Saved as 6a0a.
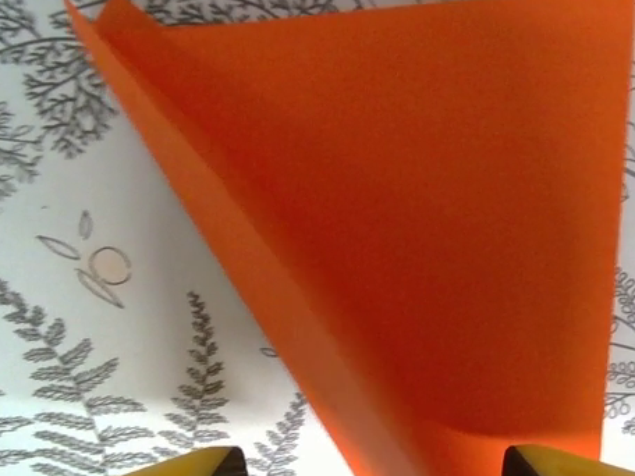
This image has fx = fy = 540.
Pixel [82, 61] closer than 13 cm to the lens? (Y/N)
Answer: Y
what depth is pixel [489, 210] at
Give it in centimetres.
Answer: 9.5
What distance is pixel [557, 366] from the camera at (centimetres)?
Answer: 10.0
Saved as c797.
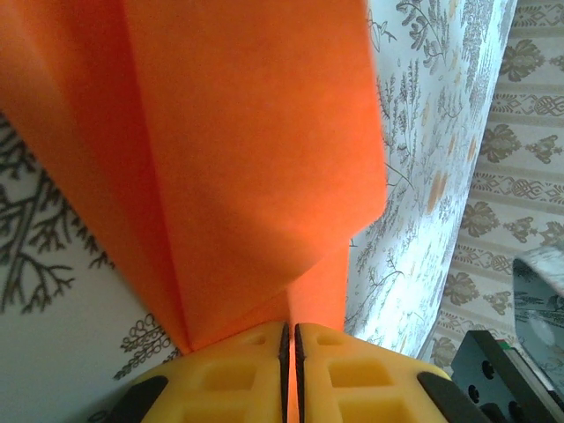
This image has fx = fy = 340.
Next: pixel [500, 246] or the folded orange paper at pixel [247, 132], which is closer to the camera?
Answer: folded orange paper at pixel [247, 132]
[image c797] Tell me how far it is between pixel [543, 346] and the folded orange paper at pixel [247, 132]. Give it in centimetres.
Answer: 10.8
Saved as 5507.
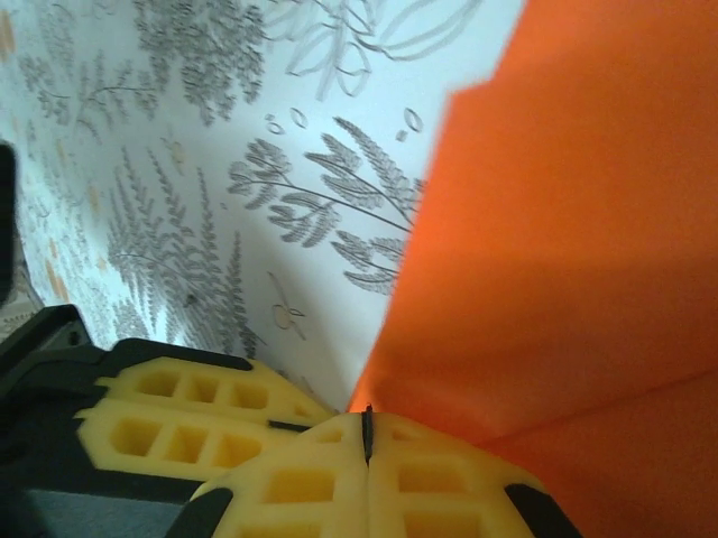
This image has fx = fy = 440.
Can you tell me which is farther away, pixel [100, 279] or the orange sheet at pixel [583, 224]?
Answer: pixel [100, 279]
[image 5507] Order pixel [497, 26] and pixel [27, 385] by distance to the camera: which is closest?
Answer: pixel [497, 26]
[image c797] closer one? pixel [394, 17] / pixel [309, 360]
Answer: pixel [309, 360]
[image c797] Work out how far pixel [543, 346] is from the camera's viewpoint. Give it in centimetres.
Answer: 10.2
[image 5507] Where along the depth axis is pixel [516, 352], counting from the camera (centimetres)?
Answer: 7.8
